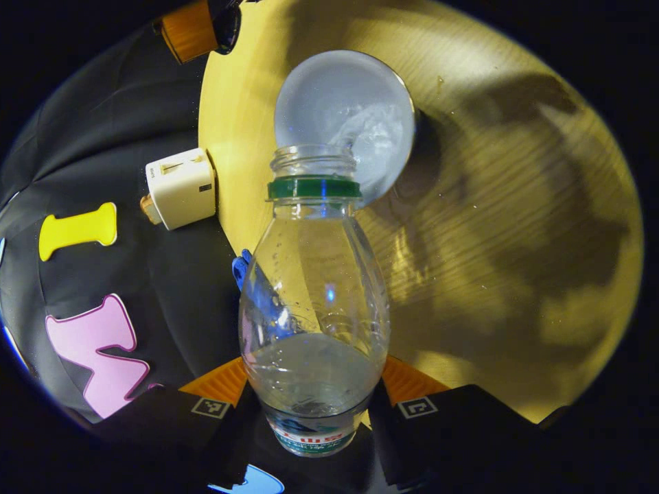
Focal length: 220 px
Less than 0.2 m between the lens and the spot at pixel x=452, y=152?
yes

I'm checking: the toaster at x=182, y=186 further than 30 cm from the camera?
yes

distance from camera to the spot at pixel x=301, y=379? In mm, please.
Along the camera's viewing axis, the spot at pixel x=301, y=379 is 69 mm out.

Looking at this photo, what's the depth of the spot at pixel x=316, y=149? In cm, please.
The estimated depth of the spot at pixel x=316, y=149 from the camera is 7.4 cm.

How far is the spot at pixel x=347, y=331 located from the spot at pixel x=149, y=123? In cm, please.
The direct distance between the spot at pixel x=347, y=331 and the spot at pixel x=149, y=123 works out to 77.0 cm.

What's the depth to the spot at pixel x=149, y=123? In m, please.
The camera sees the spot at pixel x=149, y=123 at a depth of 0.381 m.

